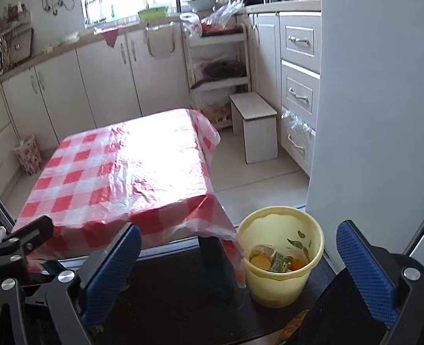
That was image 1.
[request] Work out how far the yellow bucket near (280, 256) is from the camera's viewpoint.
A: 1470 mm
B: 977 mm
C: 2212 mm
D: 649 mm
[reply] D
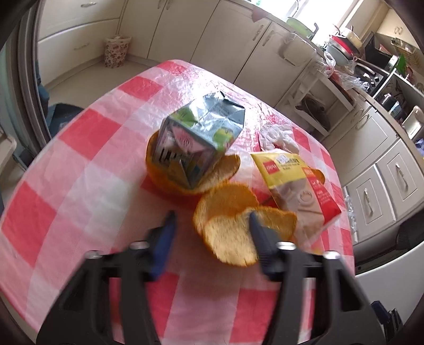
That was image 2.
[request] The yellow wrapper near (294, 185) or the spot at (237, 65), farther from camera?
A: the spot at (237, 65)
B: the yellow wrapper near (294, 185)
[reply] A
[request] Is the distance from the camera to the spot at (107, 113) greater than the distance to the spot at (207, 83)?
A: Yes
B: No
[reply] B
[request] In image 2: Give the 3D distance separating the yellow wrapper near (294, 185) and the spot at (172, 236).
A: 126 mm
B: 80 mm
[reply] A
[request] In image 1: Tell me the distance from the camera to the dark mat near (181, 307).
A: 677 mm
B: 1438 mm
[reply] A
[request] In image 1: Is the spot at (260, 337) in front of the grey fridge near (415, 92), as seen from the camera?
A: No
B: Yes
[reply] A
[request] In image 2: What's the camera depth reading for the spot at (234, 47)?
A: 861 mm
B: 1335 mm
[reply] A
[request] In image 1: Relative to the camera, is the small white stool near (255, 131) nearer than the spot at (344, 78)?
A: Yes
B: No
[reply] B
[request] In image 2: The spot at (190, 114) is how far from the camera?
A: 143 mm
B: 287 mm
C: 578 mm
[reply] A
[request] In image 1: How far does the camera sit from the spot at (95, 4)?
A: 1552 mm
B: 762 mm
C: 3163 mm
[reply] A
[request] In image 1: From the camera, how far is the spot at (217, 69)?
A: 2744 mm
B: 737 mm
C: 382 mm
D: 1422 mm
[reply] D
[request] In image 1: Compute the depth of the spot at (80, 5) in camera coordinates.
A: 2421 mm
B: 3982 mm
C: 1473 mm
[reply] C
